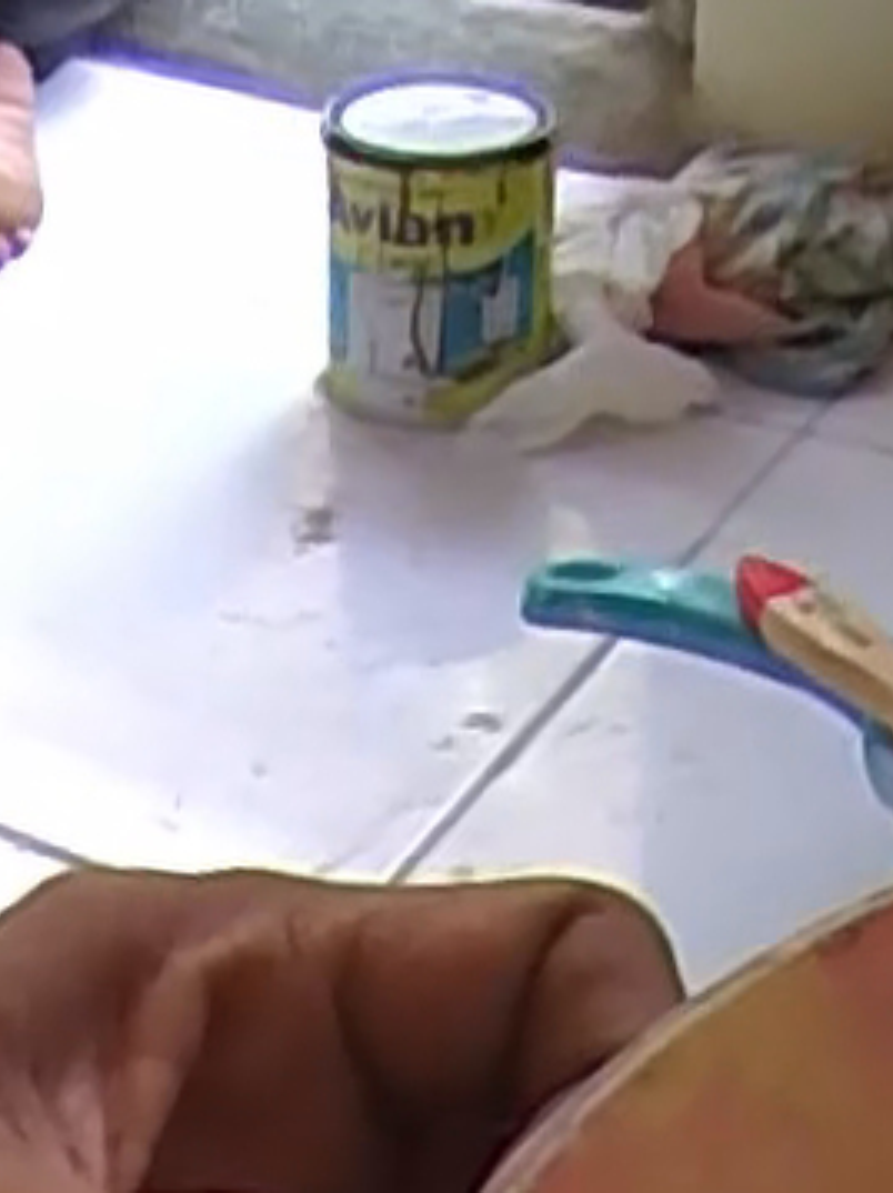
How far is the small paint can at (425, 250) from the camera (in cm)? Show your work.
Edges: (442, 71), (439, 427)
True size ≈ 15.3 cm
Size in pixels = √((442 − 439)² + (427 − 71)²) = 356 px
Focal length ≈ 2260 px
Distance = focal length × true size ÷ size in pixels = 2260 × 15.3 ÷ 356 = 97.1 cm
